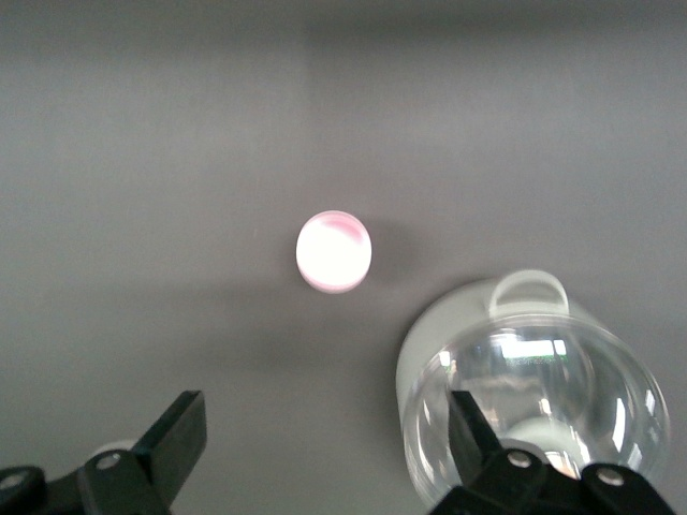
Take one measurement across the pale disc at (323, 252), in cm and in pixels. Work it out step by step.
True size ≈ 8.4 cm
Edges: (295, 252), (371, 252)
Size in the image = 371 − 295 = 76 px
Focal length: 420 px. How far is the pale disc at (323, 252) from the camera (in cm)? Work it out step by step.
Depth = focal length × true size ÷ size in the image = 420 × 8.4 ÷ 76 = 46.4 cm
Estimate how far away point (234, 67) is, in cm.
47.1
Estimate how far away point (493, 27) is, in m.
0.440
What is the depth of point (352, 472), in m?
0.566
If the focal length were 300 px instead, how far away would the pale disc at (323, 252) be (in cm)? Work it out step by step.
Depth = focal length × true size ÷ size in the image = 300 × 8.4 ÷ 76 = 33.2 cm
